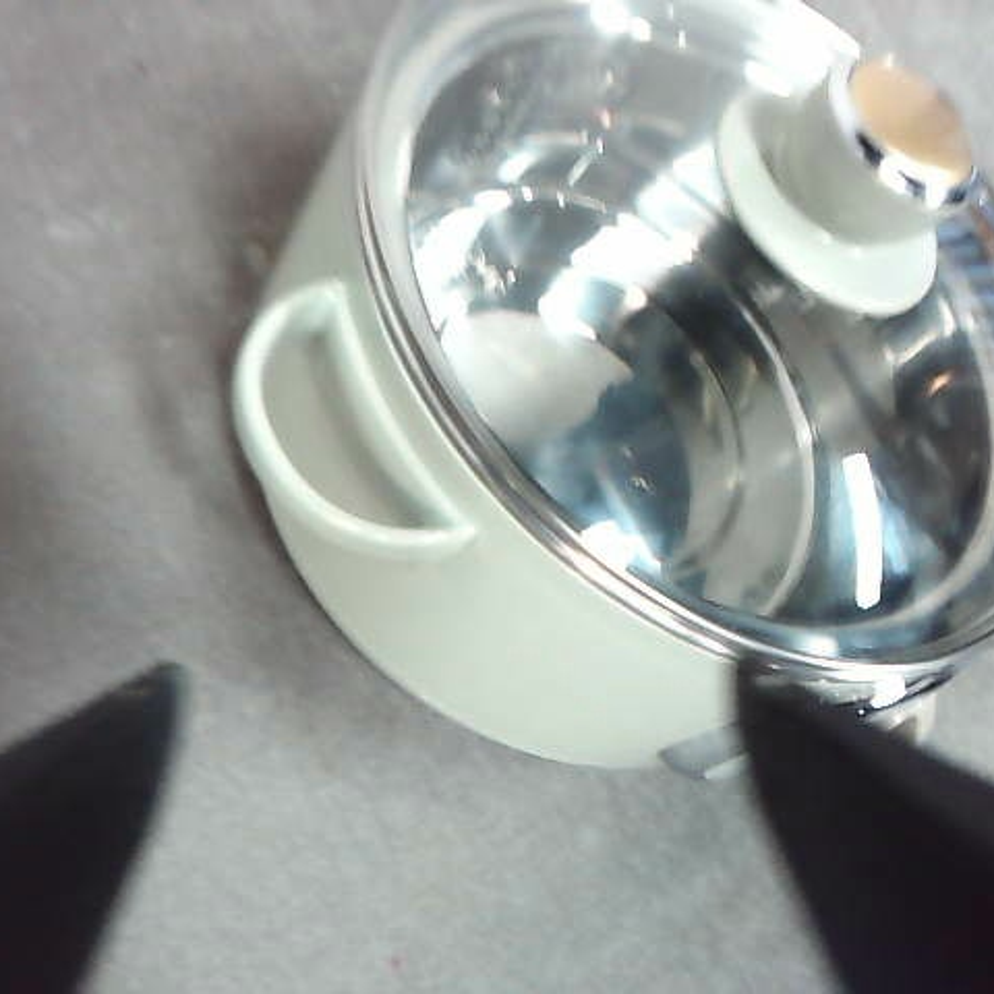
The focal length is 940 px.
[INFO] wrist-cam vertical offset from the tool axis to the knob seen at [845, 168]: 67 millimeters up
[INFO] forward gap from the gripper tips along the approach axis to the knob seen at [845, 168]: 110 millimeters
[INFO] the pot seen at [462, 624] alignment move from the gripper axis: 2 millimeters right, 45 millimeters down
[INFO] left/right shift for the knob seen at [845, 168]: 87 millimeters right
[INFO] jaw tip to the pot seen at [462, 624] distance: 112 millimeters
